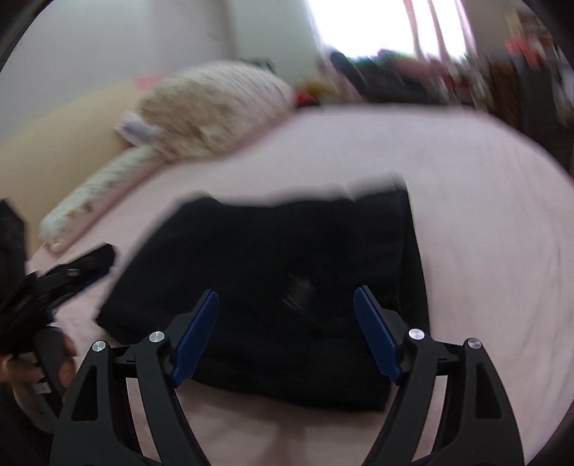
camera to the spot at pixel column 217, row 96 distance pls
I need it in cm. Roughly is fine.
Roughly 60 centimeters
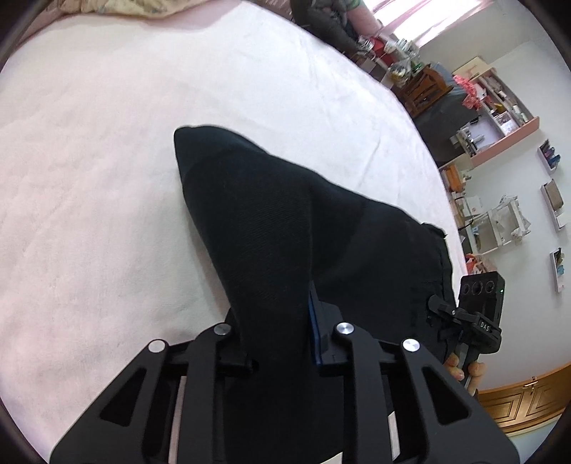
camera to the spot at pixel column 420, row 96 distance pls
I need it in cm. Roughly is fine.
Roughly 135 centimeters
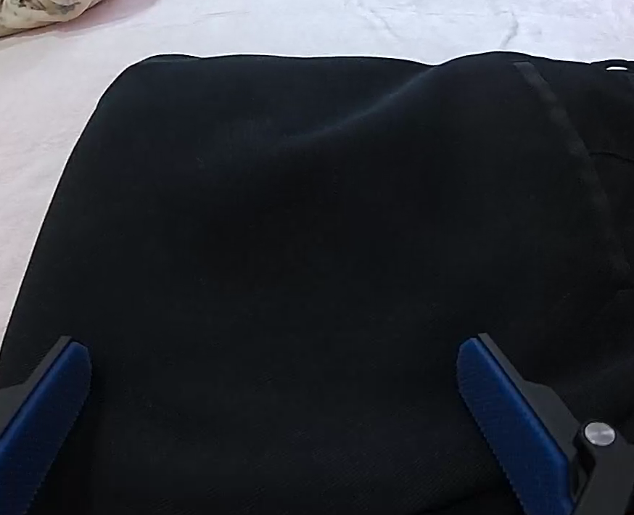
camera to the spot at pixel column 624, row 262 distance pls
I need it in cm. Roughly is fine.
Roughly 14 centimeters
